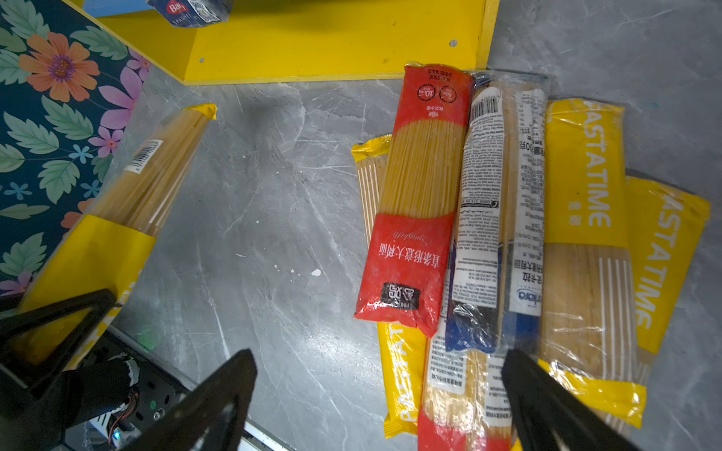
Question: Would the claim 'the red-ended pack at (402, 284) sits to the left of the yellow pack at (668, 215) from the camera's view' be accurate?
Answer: Yes

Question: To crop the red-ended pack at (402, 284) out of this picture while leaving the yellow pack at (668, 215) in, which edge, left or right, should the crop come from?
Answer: Left

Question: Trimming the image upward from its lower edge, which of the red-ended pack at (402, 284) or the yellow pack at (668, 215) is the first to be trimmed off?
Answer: The red-ended pack

